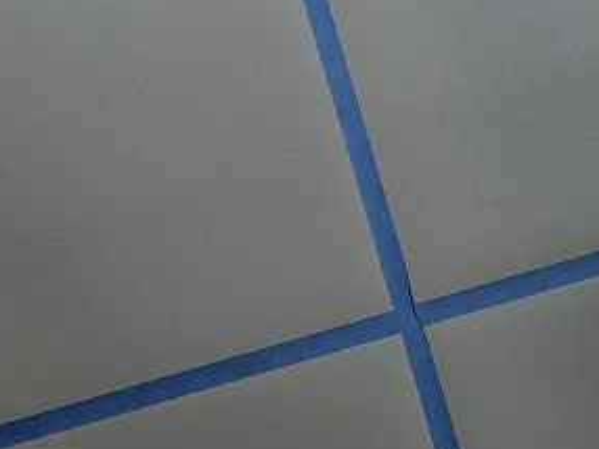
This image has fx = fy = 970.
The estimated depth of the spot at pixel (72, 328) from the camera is 40.8 cm.
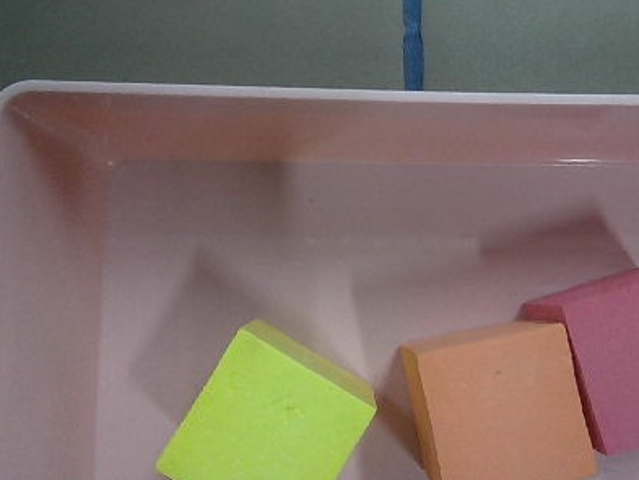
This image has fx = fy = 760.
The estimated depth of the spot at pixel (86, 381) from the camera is 35.4 cm.
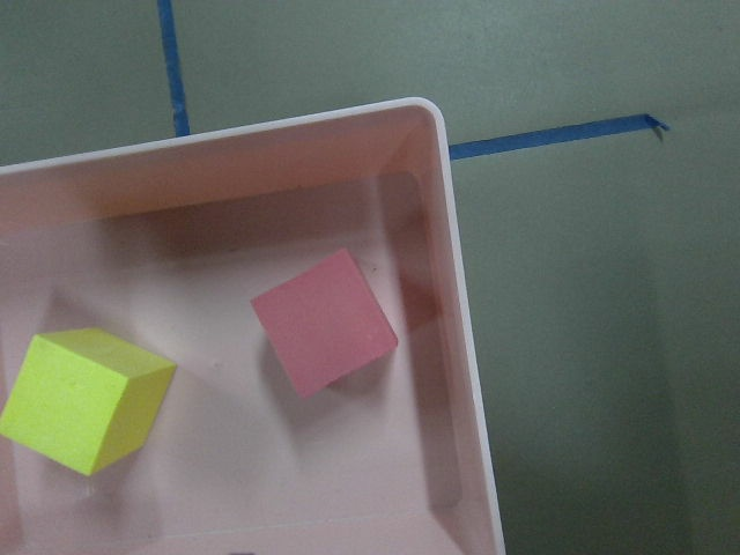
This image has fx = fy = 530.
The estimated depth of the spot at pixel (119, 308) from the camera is 36.6 cm.
